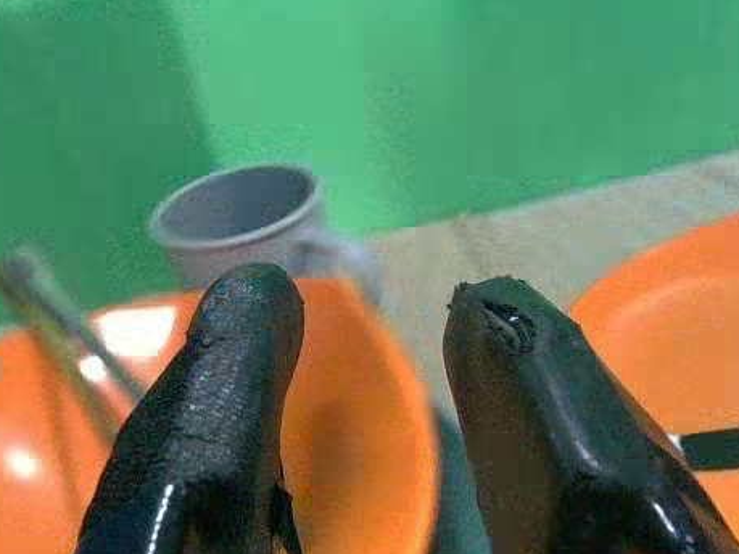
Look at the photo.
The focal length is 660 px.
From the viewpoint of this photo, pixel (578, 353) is seven centimetres away.
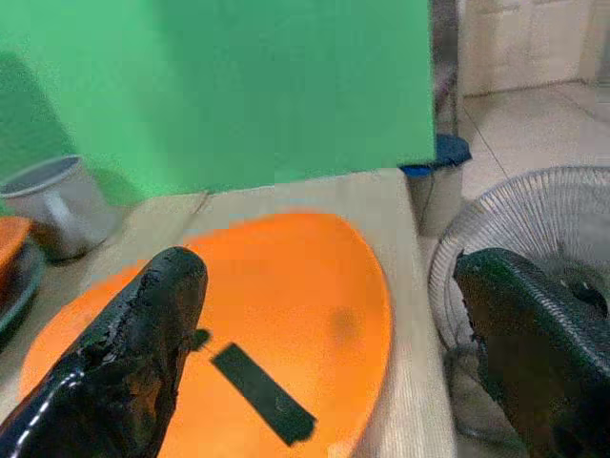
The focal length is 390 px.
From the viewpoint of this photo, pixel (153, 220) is forty-two centimetres away.
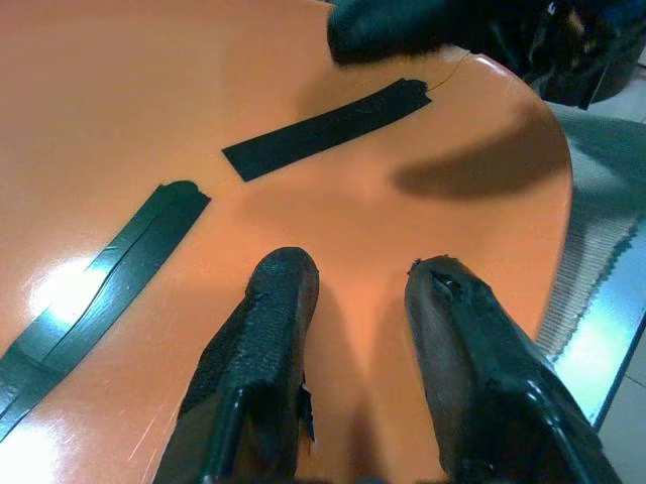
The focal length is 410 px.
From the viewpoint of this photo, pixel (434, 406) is eight centimetres away.
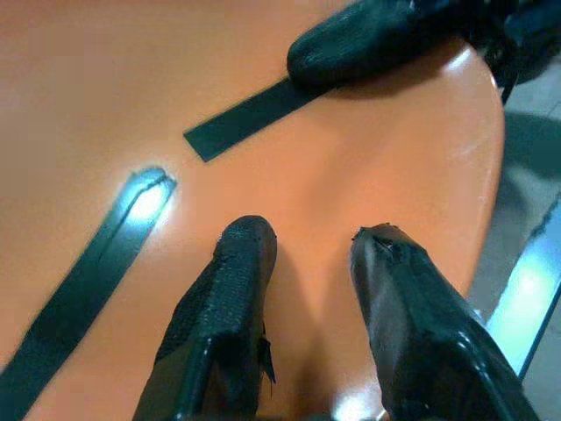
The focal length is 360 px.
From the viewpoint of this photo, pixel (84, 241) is twelve centimetres away.
